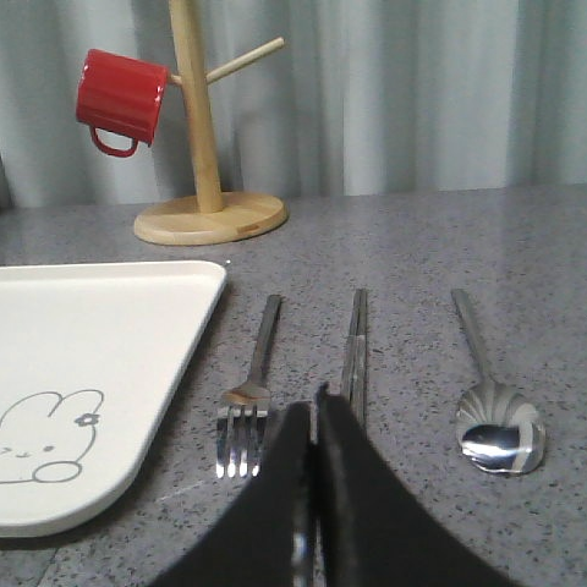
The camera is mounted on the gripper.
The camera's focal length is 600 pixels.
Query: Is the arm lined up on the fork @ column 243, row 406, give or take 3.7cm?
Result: no
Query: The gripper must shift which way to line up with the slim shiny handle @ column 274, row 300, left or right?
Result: left
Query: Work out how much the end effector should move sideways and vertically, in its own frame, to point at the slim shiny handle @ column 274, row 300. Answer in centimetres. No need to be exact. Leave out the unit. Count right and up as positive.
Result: -3, -9
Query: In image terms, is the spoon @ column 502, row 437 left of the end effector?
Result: no
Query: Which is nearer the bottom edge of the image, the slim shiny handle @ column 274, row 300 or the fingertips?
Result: the fingertips
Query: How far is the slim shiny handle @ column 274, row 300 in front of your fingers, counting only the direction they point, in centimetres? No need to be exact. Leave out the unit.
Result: 29
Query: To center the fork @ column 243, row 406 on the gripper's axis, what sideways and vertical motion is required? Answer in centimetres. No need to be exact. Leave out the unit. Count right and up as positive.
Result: -3, -8
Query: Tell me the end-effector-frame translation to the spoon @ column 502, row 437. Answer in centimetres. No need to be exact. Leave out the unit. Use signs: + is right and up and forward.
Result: 8, -8, 12
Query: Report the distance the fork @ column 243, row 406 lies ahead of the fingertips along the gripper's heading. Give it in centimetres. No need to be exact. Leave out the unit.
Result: 14
